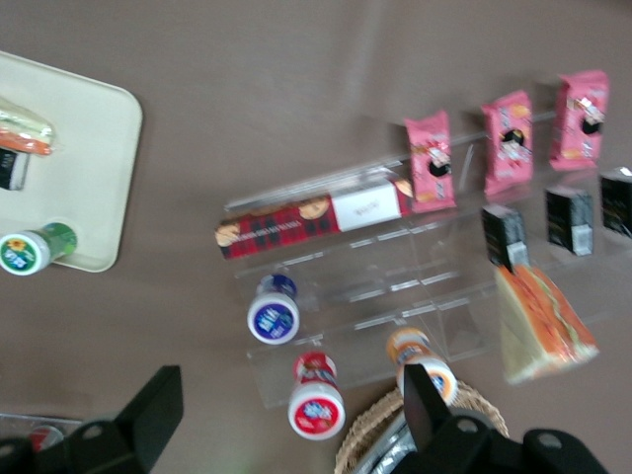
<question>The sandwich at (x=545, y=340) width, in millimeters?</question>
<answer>~79 millimeters</answer>
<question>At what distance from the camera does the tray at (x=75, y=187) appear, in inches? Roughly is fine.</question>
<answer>~21 inches</answer>
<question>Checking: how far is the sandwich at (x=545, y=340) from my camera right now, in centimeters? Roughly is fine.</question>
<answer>~36 centimeters</answer>
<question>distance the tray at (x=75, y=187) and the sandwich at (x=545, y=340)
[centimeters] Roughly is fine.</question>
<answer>~61 centimeters</answer>
